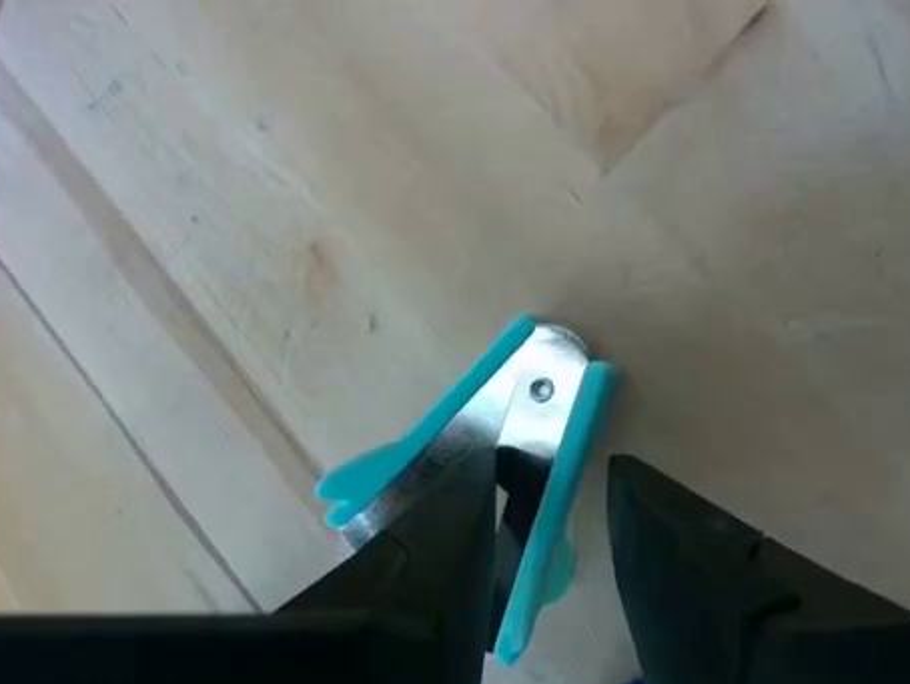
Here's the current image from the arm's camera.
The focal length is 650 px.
If I wanted my jaws lined up with the teal stapler remover at (x=508, y=430), how far would I slide sideways? No need to be exact. Reply in plain English.
8 millimeters left or so.
